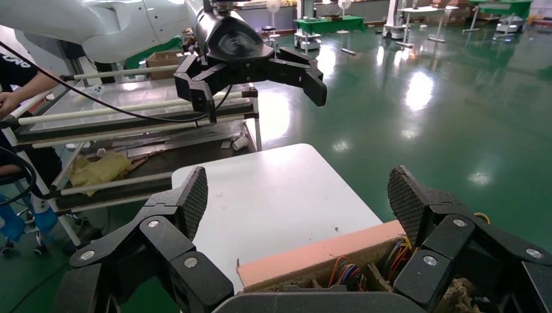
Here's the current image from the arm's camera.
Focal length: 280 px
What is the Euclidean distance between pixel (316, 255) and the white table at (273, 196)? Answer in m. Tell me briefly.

It's about 0.45 metres.

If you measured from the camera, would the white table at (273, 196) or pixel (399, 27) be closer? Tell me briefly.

The white table at (273, 196), it seems.

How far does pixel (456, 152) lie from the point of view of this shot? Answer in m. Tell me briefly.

It's about 2.38 metres away.

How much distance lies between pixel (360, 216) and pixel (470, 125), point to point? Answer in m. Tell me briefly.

I'd say 2.63 metres.

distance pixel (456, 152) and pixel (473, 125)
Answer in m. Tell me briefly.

My estimate is 0.60 metres.

